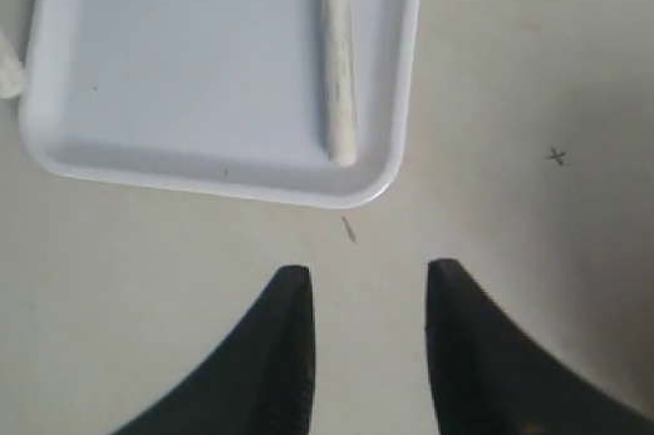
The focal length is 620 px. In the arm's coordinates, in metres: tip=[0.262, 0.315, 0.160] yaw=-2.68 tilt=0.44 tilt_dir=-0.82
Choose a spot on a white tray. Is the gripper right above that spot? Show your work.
White tray: at (175, 52)
Spot straight below the gripper: (402, 231)
Error right in the picture ≈ -0.121 m
Error up in the picture ≈ 0.091 m
Picture right, in the arm's axes = (cos(yaw), sin(yaw)) = (cos(-2.68), sin(-2.68)) = (-0.895, -0.445)
Picture up, in the arm's axes = (-sin(yaw), cos(yaw)) = (0.445, -0.895)
Move = error right × picture right + error up × picture up = -0.121 × (-0.895, -0.445) + 0.091 × (0.445, -0.895) = (0.149, -0.028) m
Goal = tip + move = (0.262, 0.315) + (0.149, -0.028) = (0.411, 0.287) m
Distance to move = √(0.149² + (-0.028)²) = 0.152 m
Lined up (within 0.02 m)? 0.152 ≥ 0.02, so no
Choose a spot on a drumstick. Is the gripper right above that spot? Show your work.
Drumstick: at (348, 117)
Spot straight below the gripper: (402, 231)
Error right in the picture ≈ -0.028 m
Error up in the picture ≈ 0.056 m
Picture right, in the arm's axes = (cos(yaw), sin(yaw)) = (cos(-2.68), sin(-2.68)) = (-0.895, -0.445)
Picture up, in the arm's axes = (-sin(yaw), cos(yaw)) = (0.445, -0.895)
Move = error right × picture right + error up × picture up = -0.028 × (-0.895, -0.445) + 0.056 × (0.445, -0.895) = (0.050, -0.038) m
Goal = tip + move = (0.262, 0.315) + (0.050, -0.038) = (0.312, 0.277) m
Distance to move = √(0.050² + (-0.038)²) = 0.063 m
Lined up (within 0.02 m)? 0.063 ≥ 0.02, so no
